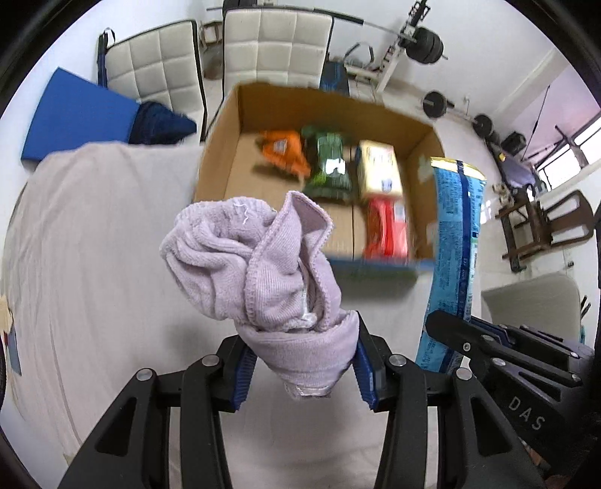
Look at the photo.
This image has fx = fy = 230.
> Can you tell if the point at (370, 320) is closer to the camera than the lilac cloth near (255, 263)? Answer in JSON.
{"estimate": false}
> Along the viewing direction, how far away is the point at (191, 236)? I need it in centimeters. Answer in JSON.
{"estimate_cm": 7.7}
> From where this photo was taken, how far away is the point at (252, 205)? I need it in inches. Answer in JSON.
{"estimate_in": 3.2}
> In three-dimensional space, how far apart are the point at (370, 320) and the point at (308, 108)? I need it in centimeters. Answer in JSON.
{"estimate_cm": 33.9}
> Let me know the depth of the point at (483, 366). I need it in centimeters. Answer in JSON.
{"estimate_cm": 9.0}
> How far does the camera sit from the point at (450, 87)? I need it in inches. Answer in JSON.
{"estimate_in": 58.0}
